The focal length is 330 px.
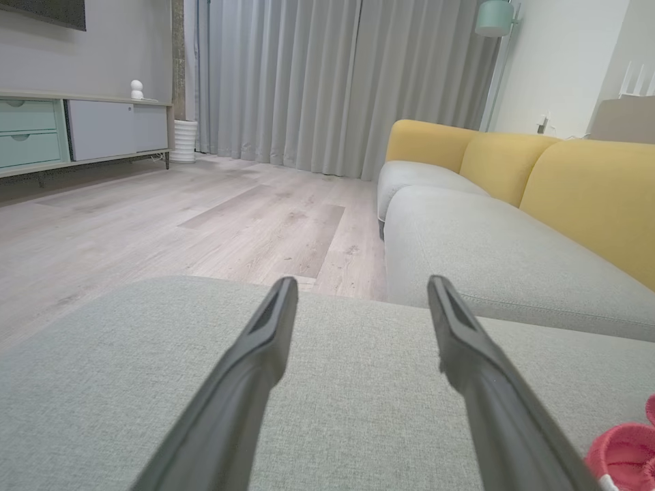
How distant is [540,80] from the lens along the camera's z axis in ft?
7.087

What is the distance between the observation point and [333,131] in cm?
352.7

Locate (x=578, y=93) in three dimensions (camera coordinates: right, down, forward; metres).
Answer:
(1.351, -0.831, 1.685)

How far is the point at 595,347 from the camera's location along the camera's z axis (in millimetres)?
371

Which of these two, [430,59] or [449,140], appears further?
[430,59]

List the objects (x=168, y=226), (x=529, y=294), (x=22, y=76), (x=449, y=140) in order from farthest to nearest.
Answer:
(x=449, y=140), (x=22, y=76), (x=168, y=226), (x=529, y=294)

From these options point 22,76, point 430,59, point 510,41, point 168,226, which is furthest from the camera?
point 430,59

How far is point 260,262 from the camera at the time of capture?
53.88 inches

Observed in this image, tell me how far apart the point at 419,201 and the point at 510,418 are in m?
1.208

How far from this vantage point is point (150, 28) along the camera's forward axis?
2.785m

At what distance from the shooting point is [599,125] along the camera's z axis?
1483mm

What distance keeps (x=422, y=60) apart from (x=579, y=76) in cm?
182.8

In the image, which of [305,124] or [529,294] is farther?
[305,124]

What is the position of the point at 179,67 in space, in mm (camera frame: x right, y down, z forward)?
(-1235, -1499, 2956)

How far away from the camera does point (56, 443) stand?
21.4cm

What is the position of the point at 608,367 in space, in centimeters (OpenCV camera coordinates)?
(30.8, 13.4, 32.7)

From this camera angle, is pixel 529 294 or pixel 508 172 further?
pixel 508 172

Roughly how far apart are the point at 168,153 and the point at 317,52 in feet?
5.671

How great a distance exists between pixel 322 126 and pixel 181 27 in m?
1.432

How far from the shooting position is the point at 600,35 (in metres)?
1.557

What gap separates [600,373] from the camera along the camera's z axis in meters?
0.312

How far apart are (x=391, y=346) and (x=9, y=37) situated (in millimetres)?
2497

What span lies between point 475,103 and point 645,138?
7.788 ft
